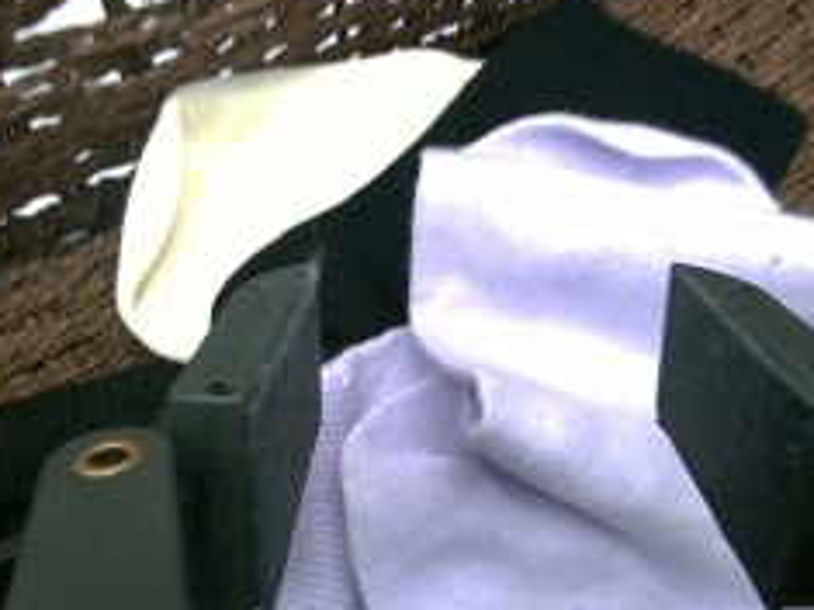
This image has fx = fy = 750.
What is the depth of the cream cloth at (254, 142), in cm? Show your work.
Actual span ≈ 4.2 cm
Opposite edges: (198, 83), (320, 211)
Apparent span = √((320 − 198)² + (211 − 83)²) = 177 px
Distance = focal length × actual span / apparent span = 750 × 4.2 / 177 = 17.8 cm
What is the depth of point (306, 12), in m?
0.18
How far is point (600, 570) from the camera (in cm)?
12.5
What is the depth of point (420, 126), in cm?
17.9
